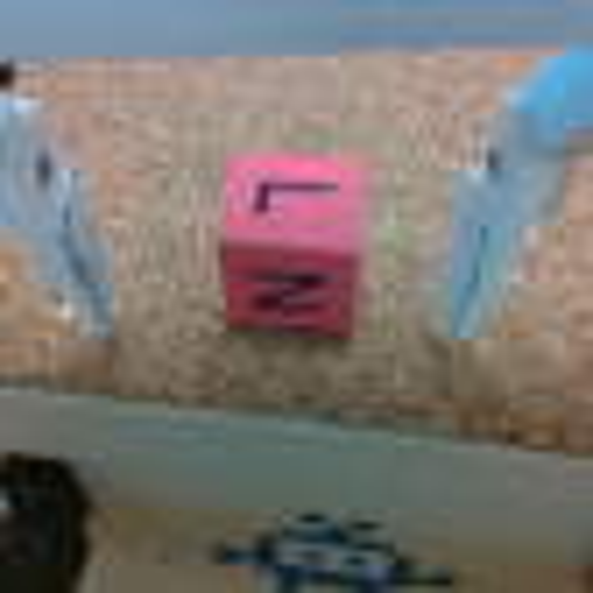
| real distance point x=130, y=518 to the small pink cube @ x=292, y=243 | 142 mm |
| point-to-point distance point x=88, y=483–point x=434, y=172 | 156 mm |
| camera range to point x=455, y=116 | 268 mm |
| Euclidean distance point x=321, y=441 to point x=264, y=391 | 22 mm |
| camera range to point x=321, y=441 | 204 mm |
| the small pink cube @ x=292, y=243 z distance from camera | 182 mm |
